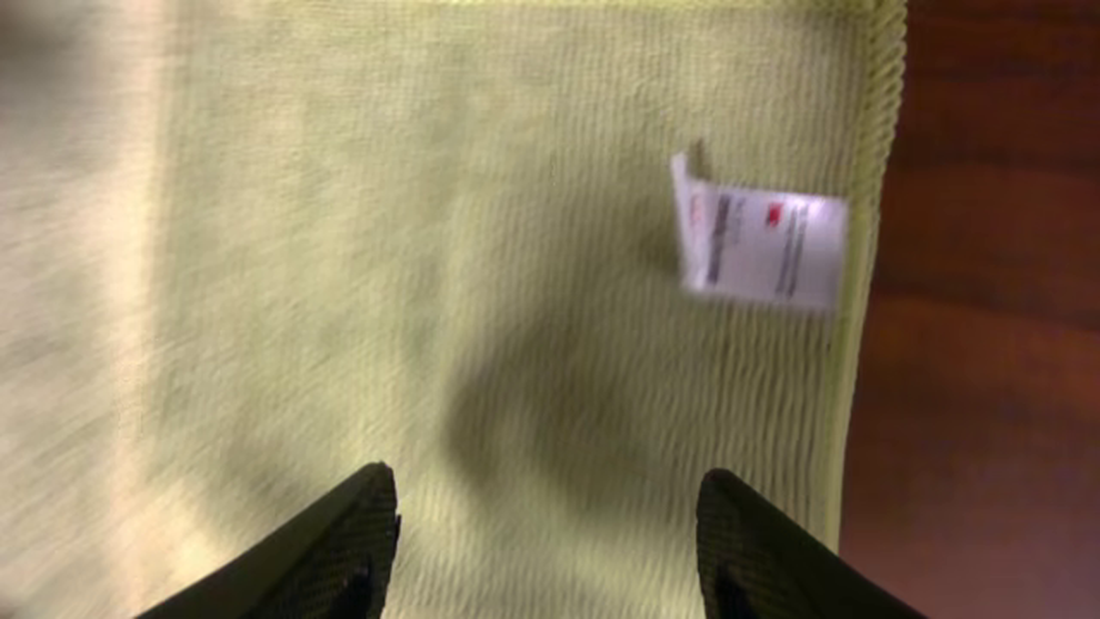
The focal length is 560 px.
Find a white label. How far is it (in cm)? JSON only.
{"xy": [755, 250], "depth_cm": 11.2}
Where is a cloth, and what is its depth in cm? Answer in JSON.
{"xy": [430, 224], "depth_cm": 12.0}
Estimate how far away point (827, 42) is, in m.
0.11
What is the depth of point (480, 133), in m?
0.12
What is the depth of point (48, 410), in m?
0.13
